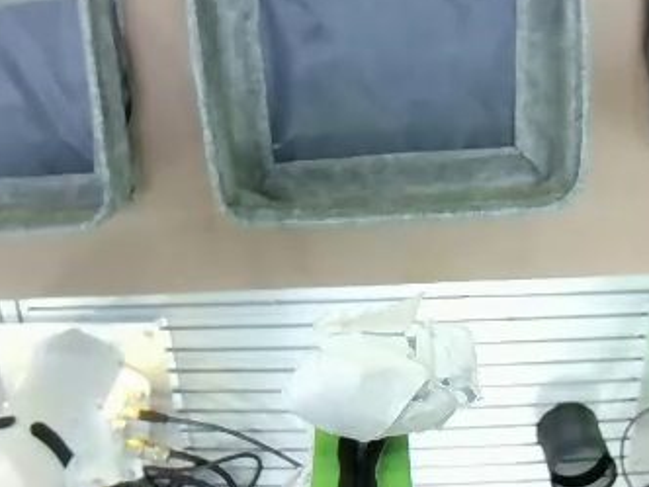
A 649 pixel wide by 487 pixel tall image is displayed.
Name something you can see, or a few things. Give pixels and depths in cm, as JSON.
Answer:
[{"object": "paper wad", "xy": [372, 374], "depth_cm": 13.0}]

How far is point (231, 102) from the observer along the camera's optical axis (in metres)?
0.569

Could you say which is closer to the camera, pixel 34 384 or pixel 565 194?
pixel 565 194

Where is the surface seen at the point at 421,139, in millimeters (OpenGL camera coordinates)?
(81, 87, -587)

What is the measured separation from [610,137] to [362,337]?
51.6 cm

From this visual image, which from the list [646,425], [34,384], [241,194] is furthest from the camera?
[646,425]

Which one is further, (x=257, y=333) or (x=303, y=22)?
(x=257, y=333)

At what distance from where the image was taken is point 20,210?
61.8 centimetres

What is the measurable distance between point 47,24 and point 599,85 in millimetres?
476

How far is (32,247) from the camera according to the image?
655 millimetres

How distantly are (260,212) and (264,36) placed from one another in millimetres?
145

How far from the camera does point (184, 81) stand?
589 mm

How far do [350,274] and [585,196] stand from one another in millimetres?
222

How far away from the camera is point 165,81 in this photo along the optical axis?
1.937 ft

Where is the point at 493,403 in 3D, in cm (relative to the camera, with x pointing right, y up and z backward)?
(21.0, -19.7, -84.8)

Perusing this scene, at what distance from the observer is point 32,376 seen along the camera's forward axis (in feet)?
2.546

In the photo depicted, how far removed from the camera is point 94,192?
0.618 metres

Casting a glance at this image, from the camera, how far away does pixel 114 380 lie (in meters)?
0.810
